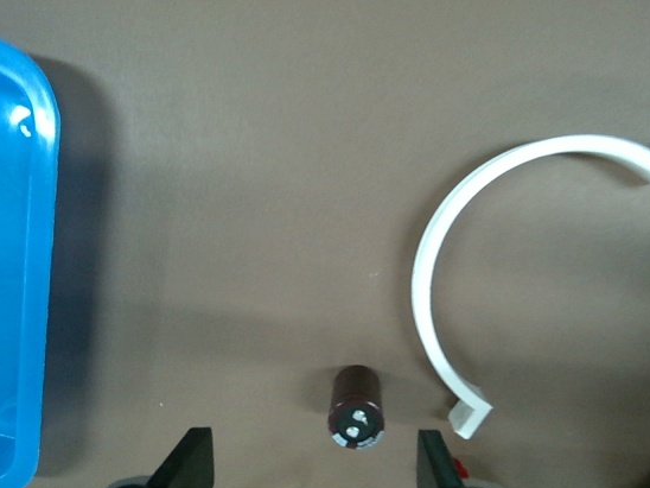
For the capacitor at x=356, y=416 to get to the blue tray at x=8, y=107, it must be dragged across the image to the left.
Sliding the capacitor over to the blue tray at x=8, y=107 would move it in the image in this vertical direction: up.
